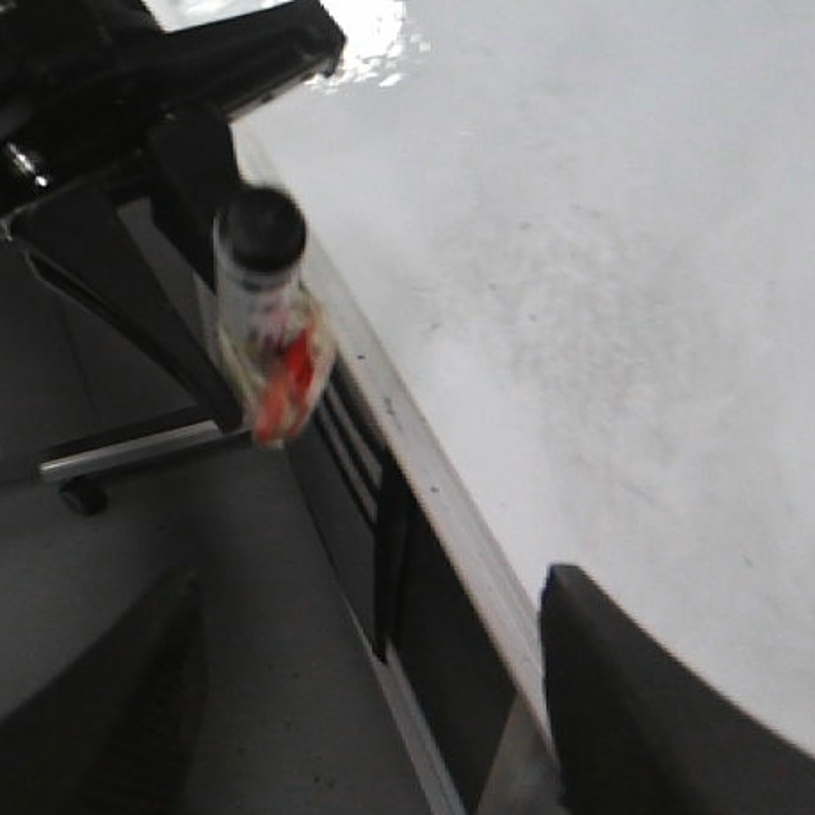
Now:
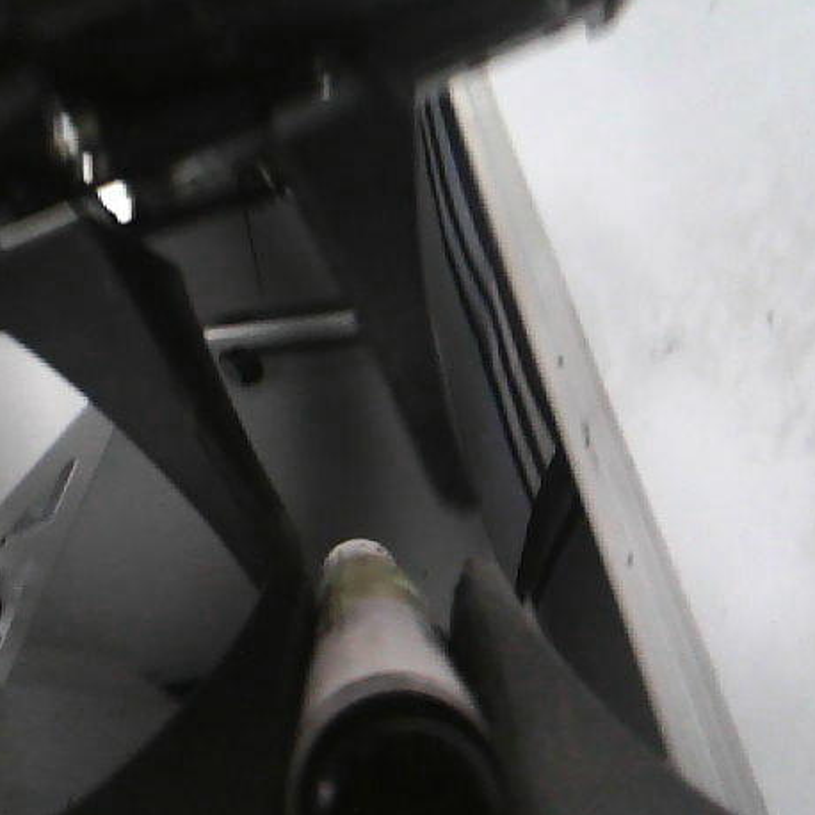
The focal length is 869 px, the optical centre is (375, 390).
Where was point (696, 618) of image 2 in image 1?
[483, 512]
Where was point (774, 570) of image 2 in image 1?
[526, 459]
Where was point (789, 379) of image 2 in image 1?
[513, 327]
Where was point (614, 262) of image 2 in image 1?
[386, 276]
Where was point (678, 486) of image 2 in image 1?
[456, 423]
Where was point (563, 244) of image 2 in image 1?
[347, 273]
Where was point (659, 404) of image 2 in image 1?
[433, 369]
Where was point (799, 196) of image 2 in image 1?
[498, 202]
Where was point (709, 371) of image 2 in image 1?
[462, 335]
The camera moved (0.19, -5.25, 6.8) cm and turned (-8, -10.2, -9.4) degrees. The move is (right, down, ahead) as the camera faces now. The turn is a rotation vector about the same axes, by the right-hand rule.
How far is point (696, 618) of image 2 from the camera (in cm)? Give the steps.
Same point in image 1: (483, 512)
Lens distortion: small
Corrected for the turn = (483, 512) rotated by (8, 10.2, 9.4) degrees = (630, 422)
Parallax in y = 422 - 618 = -196 px
Pixels from centre = 422 - 390 = 32 px
Depth = (focal length * move down - pixels from centre * move ahead) / parallax = (869 * (-5.25) - 32 * 6.8) / (-196) = (-4562.25 - 217.6) / (-196) = -4779.85 / (-196) = 24.4 cm
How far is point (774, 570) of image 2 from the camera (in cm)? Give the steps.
Same point in image 1: (526, 459)
Lens distortion: small
Corrected for the turn = (526, 459) rotated by (8, 10.2, 9.4) degrees = (687, 376)
Parallax in y = 376 - 570 = -194 px
Pixels from centre = 376 - 390 = -14 px
Depth = (focal length * move down - pixels from centre * move ahead) / parallax = (869 * (-5.25) - (-14) * 6.8) / (-194) = (-4562.25 - (-95.2)) / (-194) = -4467.05 / (-194) = 23.0 cm
